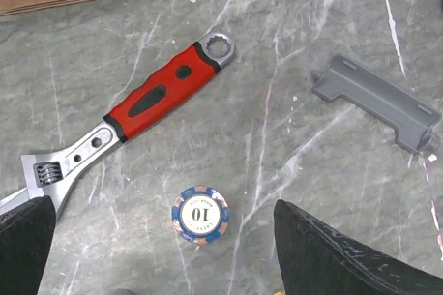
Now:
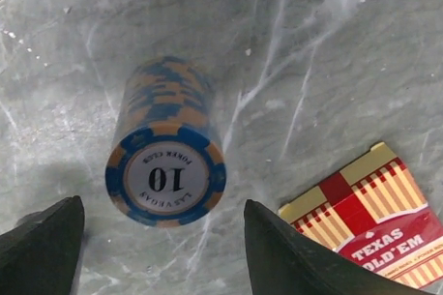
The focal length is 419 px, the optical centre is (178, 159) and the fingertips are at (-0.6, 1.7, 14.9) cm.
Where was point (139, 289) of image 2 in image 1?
out of view
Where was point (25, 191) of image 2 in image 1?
[113, 272]
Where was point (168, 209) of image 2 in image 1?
[201, 231]
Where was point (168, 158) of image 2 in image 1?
[201, 203]
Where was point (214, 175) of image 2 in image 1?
[222, 213]
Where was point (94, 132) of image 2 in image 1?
[160, 235]
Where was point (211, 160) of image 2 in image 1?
[221, 204]
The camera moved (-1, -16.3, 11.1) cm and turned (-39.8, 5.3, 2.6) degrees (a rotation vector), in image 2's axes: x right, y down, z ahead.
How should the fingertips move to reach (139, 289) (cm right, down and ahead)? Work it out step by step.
In image 1: out of view, so can't triangulate
Depth by eye ≈ 25.4 cm
Right of the camera = (x - centre x) * depth / focal length = (139 - 178) * 25.4 / 419 = -2.4 cm
Down from the camera = (y - centre y) * depth / focal length = (289 - 159) * 25.4 / 419 = 7.9 cm
Offset = (right, down, depth) - fingertips = (-2.4, 7.9, 25.4) - (-0.6, 1.7, 14.9) = (-1.8, 6.2, 10.5) cm
Between the fingers? no
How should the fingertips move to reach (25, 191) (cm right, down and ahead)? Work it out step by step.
In image 1: (113, 272)
Lens distortion: small
Without the rotation = (113, 272) rotated by (39.8, -5.3, -2.6) degrees = (64, -30)
Shift in y = -30 - 191 = -221 px
Pixels from centre = -30 - 159 = -189 px
Depth = (focal length * move down - pixels from centre * move ahead) / shift = (419 * (-16.3) - (-189) * 11.1) / (-221) = (-6829.7 - (-2097.9)) / (-221) = -4731.8 / (-221) = 21.4 cm
Right of the camera = (x - centre x) * depth / focal length = (25 - 178) * 21.4 / 419 = -7.8 cm
Down from the camera = (y - centre y) * depth / focal length = (191 - 159) * 21.4 / 419 = 1.6 cm
Offset = (right, down, depth) - fingertips = (-7.8, 1.6, 21.4) - (-0.6, 1.7, 14.9) = (-7.2, -0.1, 6.5) cm
Between the fingers? no
